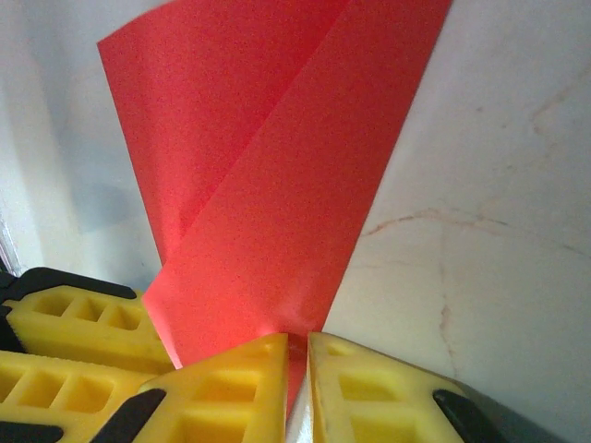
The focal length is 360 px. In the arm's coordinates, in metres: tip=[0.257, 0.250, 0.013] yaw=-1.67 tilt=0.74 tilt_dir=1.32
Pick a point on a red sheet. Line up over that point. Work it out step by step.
Red sheet: pixel (255, 269)
Going straight down, the gripper lands at: (298, 351)
Gap right in the picture: about -0.010 m
Gap up in the picture: about 0.022 m
Picture right, in the arm's axes = (cos(yaw), sin(yaw)) = (cos(-1.67), sin(-1.67)) = (-0.099, -0.995)
Picture up, in the arm's axes = (-sin(yaw), cos(yaw)) = (0.995, -0.099)
Move = gap right * picture right + gap up * picture up = -0.010 * (-0.099, -0.995) + 0.022 * (0.995, -0.099) = (0.023, 0.008) m
New position = tip + move = (0.257, 0.250) + (0.023, 0.008) = (0.280, 0.258) m
Distance to move = sqrt(0.023^2 + 0.008^2) = 0.024 m
Lined up before the move (within 0.02 m)? 0.024 >= 0.02, so no
